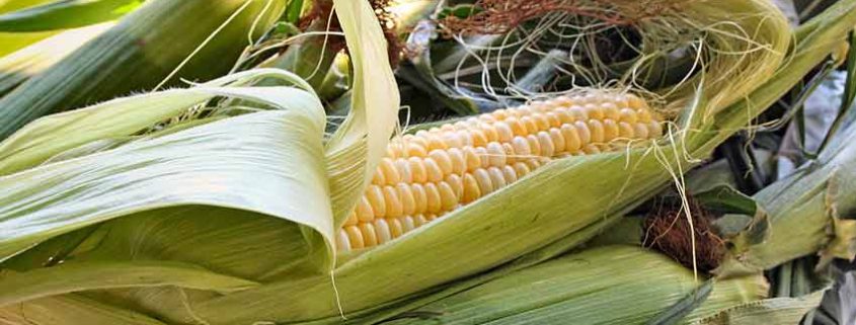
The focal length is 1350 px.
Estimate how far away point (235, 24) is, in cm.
59.1
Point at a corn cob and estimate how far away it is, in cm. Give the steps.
Position in the image: (485, 160)
Edges: (339, 230), (640, 99)
Span in the image = sqrt((640 - 339)**2 + (230 - 99)**2) = 328 px
Physical span ~ 13.5 cm
Depth = focal length * physical span / span in the image = 1350 * 13.5 / 328 = 55.6 cm
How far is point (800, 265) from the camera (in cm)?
61.8
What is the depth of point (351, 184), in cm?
48.2
